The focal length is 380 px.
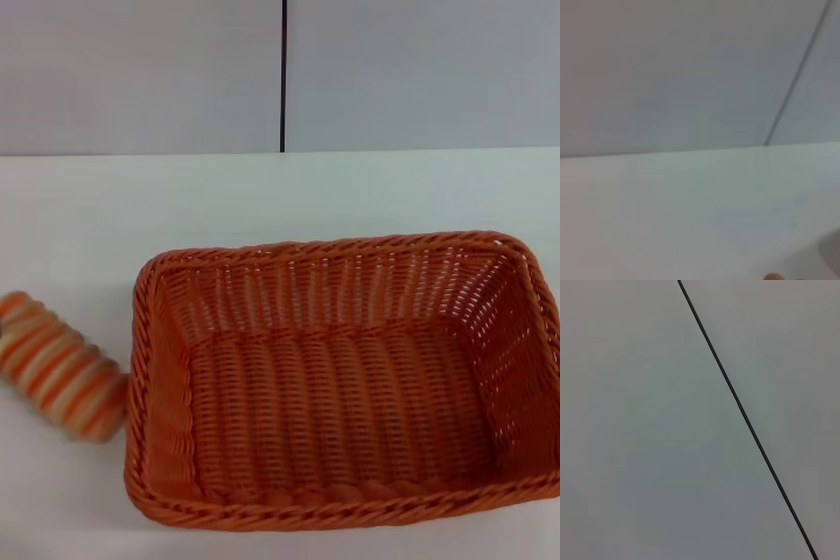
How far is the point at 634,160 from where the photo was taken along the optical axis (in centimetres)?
37.0

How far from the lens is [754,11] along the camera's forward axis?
1.124ft

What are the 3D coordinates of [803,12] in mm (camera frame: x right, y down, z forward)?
(101, -125, 369)

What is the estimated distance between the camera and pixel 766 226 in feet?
1.112

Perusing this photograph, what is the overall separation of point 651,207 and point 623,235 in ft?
0.136

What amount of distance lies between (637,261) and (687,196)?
0.091 meters

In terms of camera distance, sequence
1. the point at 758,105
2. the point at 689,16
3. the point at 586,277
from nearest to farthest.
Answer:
the point at 586,277 → the point at 689,16 → the point at 758,105

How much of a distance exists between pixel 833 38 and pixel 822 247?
221 mm

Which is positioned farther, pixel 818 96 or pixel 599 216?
pixel 818 96

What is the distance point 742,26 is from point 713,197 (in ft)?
0.526

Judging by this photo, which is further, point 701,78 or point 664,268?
point 701,78

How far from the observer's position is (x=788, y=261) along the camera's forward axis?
0.308 m

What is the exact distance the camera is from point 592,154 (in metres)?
0.355

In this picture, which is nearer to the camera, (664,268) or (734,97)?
(664,268)

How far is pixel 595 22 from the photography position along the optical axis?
0.285m

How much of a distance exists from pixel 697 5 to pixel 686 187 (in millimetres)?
162

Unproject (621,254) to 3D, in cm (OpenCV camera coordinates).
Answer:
(-5.5, 8.1, 27.0)

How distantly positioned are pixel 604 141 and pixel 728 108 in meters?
0.132

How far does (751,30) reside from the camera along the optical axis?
35.4 centimetres

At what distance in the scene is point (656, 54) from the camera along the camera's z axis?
0.323 meters

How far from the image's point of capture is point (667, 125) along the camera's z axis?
0.375 meters

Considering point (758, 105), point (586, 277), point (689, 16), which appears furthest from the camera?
point (758, 105)

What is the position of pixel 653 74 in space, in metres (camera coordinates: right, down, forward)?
(-0.041, -0.058, 0.333)
